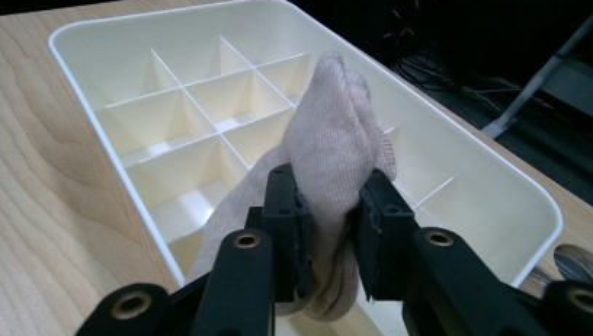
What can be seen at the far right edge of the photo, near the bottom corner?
Shiny metal objects that look like spoons are partly visible there.
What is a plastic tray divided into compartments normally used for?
Sorting and storing small items.
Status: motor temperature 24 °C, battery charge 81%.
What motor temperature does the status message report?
The reported motor temperature is 24 °C.
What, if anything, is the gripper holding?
The gripper is holding a bunched piece of beige knitted fabric that looks like a sock.
Okay, point x=105, y=9 versus point x=147, y=53: which one's closer to the camera?
point x=147, y=53
So how far away from us is the white divided plastic tray at pixel x=82, y=48 in this picture (centimetres)? Just the number.
23
Estimate the distance between the camera and the bunched beige knitted sock at pixel x=335, y=157. In centimetres, please. Just the number.
8
